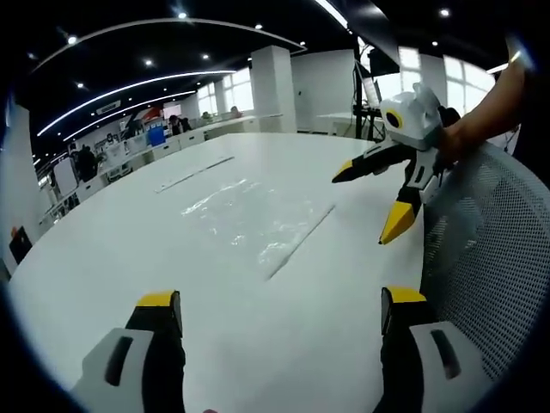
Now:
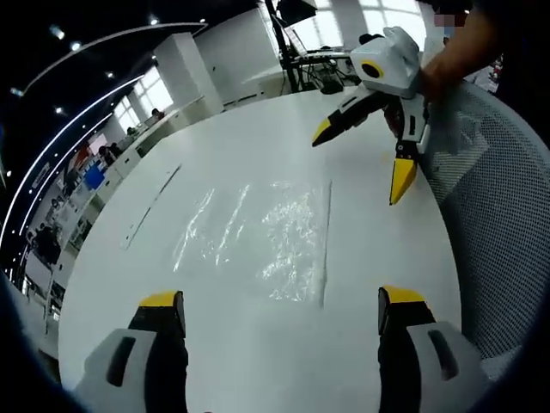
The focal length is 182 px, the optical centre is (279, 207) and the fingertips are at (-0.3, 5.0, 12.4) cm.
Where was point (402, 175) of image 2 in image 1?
[397, 217]
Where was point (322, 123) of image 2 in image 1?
[345, 163]
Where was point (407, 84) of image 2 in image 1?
[422, 136]
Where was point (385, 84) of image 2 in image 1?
[405, 135]
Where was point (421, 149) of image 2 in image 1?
[424, 197]
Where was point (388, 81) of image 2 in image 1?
[408, 132]
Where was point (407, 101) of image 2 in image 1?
[422, 152]
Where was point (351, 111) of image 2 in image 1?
[373, 158]
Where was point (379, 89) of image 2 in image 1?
[400, 140]
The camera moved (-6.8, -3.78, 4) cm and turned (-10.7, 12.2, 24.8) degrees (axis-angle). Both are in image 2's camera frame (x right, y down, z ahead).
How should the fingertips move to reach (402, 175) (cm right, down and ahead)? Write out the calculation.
Match in image 1: (397, 217)
Lens distortion: too large to triangulate
Estimated depth ≈ 16.5 cm
Right of the camera ≈ 13.5 cm
Down from the camera ≈ -3.4 cm
From the fingertips = (right, down, depth) - fingertips = (13.5, -3.4, 16.5) - (-0.3, 5.0, 12.4) = (13.8, -8.4, 4.1) cm
Between the fingers? no
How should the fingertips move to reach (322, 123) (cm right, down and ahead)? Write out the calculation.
Match in image 1: (345, 163)
Lens distortion: small
With the camera's turn undone = (345, 163) rotated by (10.7, -12.2, -24.8) degrees = (276, 112)
Disparity in x = 276 - 322 = -46 px
Pixels from centre = 276 - 279 = -3 px
Depth = (focal length · move right - pixels from centre · move ahead) / disparity = (182 · (-6.8) - (-3) · 4) / (-46) = (-1237.6 - (-12)) / (-46) = -1225.6 / (-46) = 26.6 cm
Right of the camera ≈ 6.9 cm
Down from the camera ≈ -13.4 cm
From the fingertips = (right, down, depth) - fingertips = (6.9, -13.4, 26.6) - (-0.3, 5.0, 12.4) = (7.2, -18.4, 14.2) cm
Between the fingers? no
